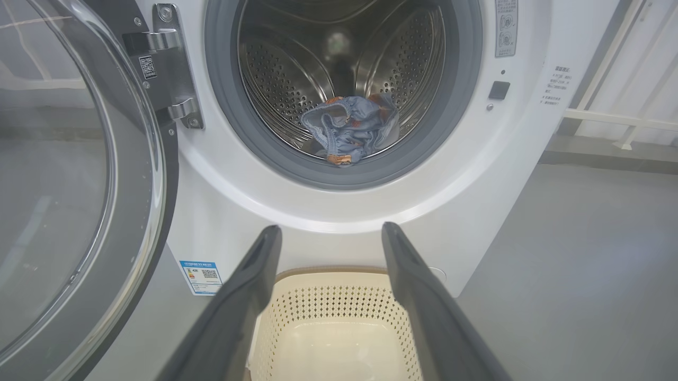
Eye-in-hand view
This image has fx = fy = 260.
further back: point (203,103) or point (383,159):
Point (383,159).
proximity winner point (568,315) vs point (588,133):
Point (568,315).
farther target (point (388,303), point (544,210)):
Point (544,210).
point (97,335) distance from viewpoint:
7 inches.
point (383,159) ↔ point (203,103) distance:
10 inches.
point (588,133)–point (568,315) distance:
50 inches.
